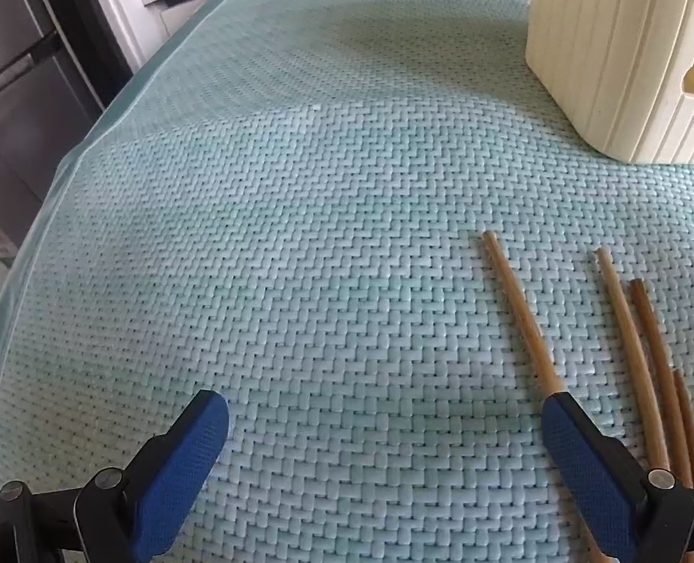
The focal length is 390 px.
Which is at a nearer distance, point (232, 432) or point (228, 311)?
point (232, 432)

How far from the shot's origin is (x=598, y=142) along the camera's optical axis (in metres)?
0.165

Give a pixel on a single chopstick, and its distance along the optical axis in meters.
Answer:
[517, 309], 0.134 meters

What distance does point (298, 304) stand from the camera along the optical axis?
6.06 inches

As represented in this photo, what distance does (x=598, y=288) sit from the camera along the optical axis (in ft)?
0.440

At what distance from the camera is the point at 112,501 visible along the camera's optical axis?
63 millimetres

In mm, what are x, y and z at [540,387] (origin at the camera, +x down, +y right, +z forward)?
(36, 66, 120)

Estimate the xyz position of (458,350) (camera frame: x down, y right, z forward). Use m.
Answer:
(0.024, 0.039, 0.134)

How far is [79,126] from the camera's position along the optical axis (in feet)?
2.171

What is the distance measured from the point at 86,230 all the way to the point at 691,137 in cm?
35.0

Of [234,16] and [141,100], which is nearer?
[141,100]

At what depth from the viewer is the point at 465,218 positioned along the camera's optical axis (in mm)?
162

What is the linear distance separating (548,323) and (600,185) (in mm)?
84

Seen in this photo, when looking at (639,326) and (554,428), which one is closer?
(554,428)

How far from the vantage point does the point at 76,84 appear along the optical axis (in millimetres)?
568

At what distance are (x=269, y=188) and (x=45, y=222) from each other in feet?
0.589

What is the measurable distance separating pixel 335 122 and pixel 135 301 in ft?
0.457

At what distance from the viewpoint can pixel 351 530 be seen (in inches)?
4.25
